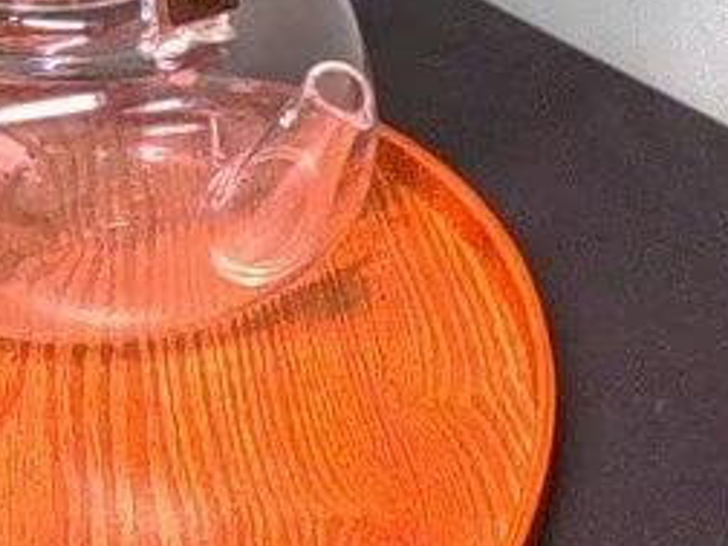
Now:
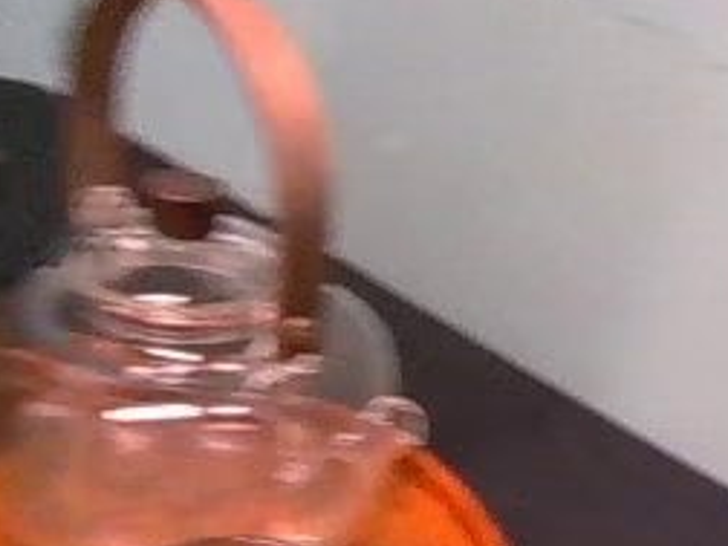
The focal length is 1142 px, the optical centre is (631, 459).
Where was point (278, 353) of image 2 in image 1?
[176, 12]
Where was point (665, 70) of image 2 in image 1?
out of view
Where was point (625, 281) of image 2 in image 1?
out of view
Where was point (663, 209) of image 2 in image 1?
out of view
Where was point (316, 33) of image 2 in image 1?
out of view
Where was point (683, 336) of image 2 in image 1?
out of view
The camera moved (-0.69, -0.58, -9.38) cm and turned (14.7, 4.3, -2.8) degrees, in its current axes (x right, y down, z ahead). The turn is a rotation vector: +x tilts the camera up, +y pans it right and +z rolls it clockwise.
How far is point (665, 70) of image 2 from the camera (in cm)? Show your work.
In image 1: out of view, so can't triangulate
Depth ≈ 48.5 cm
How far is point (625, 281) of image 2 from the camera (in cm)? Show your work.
In image 1: out of view, so can't triangulate
Depth ≈ 52.8 cm
